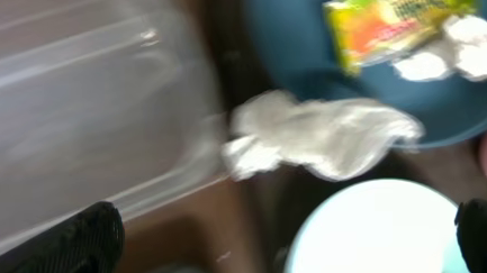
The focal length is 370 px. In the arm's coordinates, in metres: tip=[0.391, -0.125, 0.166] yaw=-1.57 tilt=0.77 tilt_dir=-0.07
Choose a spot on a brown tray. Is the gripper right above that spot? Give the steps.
Brown tray: at (288, 192)
Going straight down, the gripper lands at: (267, 212)
Offset right in the image ≈ 0.014 m
Offset up in the image ≈ 0.013 m
Image right, in the arm's axes = (cos(yaw), sin(yaw)) = (cos(-1.57), sin(-1.57)) = (0.001, -1.000)
Image up, in the arm's axes = (-sin(yaw), cos(yaw)) = (1.000, 0.001)
Move = offset right × image right + offset up × image up = 0.014 × (0.001, -1.000) + 0.013 × (1.000, 0.001) = (0.013, -0.014) m
Goal = tip + move = (0.391, -0.125) + (0.013, -0.014) = (0.404, -0.139) m
Length of the move = √(0.013² + (-0.014)²) = 0.019 m
Lined up (within 0.02 m)? 0.019 < 0.02, so yes
